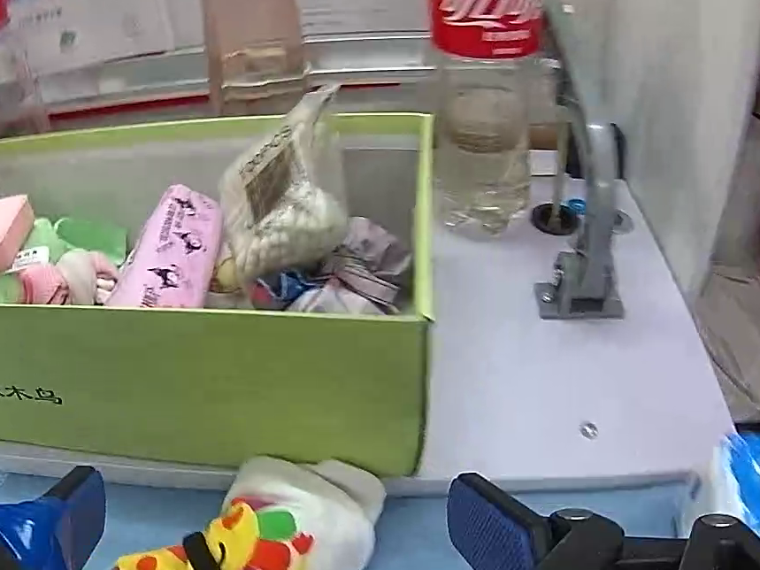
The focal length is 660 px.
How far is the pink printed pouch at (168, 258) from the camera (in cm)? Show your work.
Physical span: about 3.8 cm
Opposite edges: (137, 240), (211, 284)
Span in the image = sqrt((211 - 137)^2 + (284 - 240)^2) = 86 px
Depth = focal length * physical span / span in the image = 660 * 3.8 / 86 = 29.2 cm
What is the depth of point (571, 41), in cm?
30.5
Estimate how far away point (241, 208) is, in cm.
30.9
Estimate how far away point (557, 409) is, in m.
0.28
